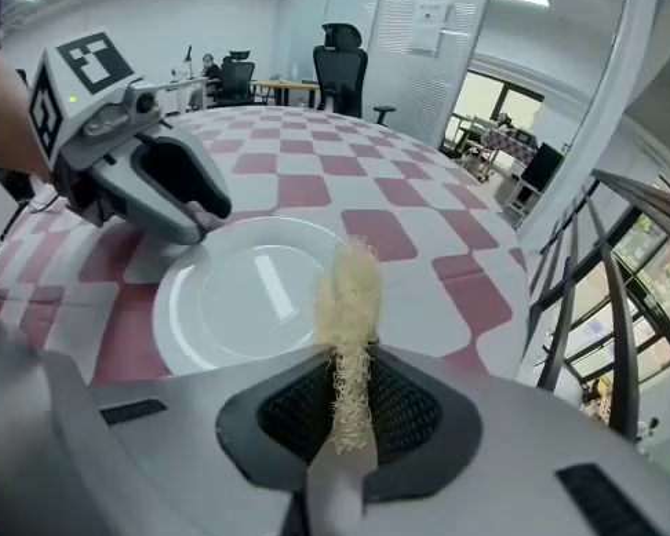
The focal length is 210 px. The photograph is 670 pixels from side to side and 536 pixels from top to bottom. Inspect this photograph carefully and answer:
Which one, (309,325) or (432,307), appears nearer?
(309,325)

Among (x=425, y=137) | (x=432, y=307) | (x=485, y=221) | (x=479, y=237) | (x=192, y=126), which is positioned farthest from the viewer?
(x=425, y=137)

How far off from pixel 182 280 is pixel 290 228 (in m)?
0.10

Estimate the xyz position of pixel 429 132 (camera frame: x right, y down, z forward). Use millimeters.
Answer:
(755, -1085, 1349)

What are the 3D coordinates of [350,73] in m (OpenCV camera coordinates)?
(0.073, -1.231, 0.979)

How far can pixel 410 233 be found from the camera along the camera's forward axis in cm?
22.2

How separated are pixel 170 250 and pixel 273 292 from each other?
4.39 inches

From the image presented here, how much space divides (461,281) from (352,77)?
1475 mm

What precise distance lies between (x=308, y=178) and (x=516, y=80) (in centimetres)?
495.0

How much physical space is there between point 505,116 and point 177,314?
15.512ft

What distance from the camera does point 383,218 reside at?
9.21 inches

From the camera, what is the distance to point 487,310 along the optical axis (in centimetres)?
16.4

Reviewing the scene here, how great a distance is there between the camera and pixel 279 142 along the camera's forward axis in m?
0.37

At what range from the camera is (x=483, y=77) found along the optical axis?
2.47 m

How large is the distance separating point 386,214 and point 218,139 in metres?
0.38

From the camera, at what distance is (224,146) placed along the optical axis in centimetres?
33.2

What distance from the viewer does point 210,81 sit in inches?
85.45

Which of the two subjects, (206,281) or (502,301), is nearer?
(206,281)

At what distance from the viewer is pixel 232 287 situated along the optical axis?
0.495 feet

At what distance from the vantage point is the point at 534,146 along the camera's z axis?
1.69 metres

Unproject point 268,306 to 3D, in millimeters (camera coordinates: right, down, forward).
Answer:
(-48, 28, 147)

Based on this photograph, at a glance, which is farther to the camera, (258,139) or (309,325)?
(258,139)

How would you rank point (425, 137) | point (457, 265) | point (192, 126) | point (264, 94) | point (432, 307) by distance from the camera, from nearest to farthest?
point (432, 307) < point (457, 265) < point (192, 126) < point (425, 137) < point (264, 94)
